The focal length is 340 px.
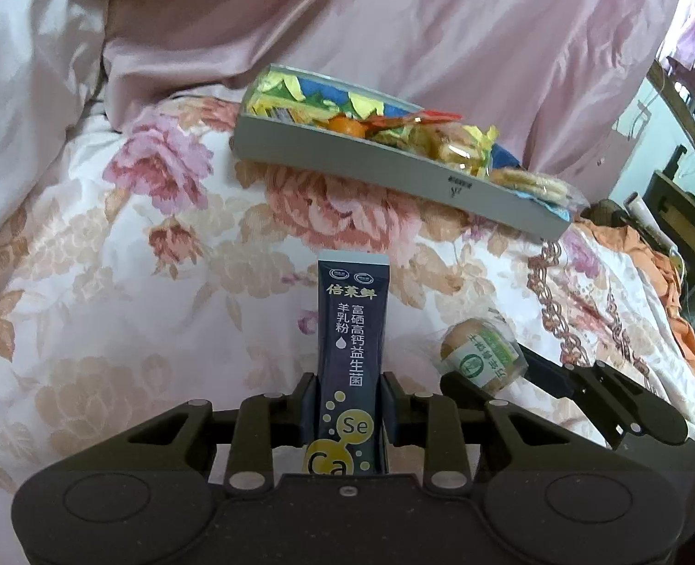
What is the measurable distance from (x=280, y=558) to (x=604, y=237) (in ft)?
2.843

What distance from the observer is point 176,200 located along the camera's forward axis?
0.808 feet

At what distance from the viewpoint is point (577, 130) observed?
567mm

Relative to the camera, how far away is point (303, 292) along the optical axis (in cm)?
24.7

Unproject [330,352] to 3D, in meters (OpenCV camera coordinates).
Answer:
(-0.007, 0.028, 0.135)

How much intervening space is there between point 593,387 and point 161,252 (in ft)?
0.960

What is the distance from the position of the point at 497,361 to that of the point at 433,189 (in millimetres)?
153

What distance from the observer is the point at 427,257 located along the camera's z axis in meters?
0.321

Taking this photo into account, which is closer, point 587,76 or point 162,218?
point 162,218

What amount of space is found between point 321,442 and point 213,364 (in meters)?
0.088

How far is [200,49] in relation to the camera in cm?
32.4

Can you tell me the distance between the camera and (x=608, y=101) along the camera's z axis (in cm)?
50.6

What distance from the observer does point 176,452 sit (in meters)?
0.063

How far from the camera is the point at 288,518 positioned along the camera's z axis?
4.9 cm

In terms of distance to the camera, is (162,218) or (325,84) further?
(325,84)

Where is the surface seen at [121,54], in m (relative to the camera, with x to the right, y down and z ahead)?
(-0.238, -0.247, 0.245)

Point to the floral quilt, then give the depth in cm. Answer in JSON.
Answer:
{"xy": [114, 266], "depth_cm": 19.9}

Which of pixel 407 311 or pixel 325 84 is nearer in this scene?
pixel 407 311
